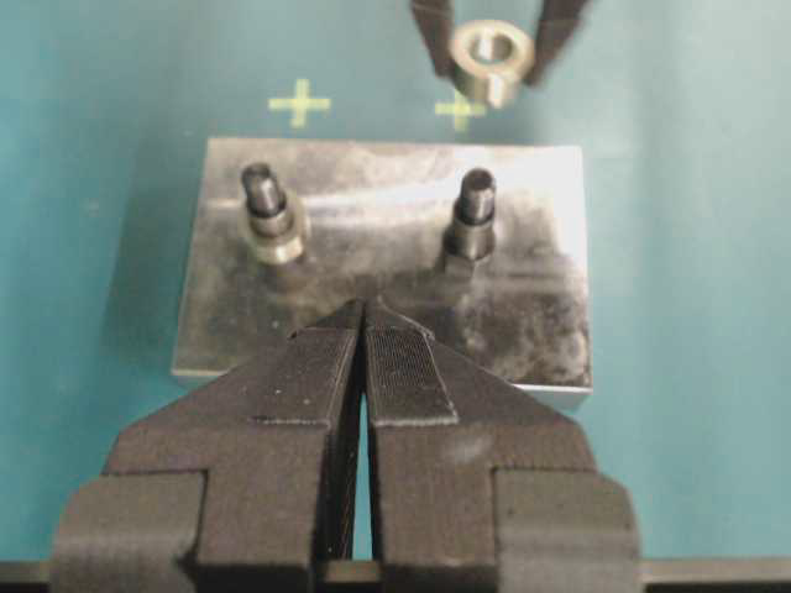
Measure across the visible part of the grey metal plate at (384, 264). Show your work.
True size ~ 14.7 cm
Opposite edges: (189, 251), (586, 274)
Size in the image = sqrt((586 - 189)**2 + (274 - 251)**2) = 398 px
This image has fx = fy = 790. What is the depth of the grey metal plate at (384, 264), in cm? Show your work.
Depth = focal length * true size / size in the image = 790 * 14.7 / 398 = 29.2 cm
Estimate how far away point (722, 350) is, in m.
0.298
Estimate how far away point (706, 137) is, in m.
0.335
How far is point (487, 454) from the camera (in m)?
0.080
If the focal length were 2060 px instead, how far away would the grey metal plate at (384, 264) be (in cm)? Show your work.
Depth = focal length * true size / size in the image = 2060 * 14.7 / 398 = 76.1 cm
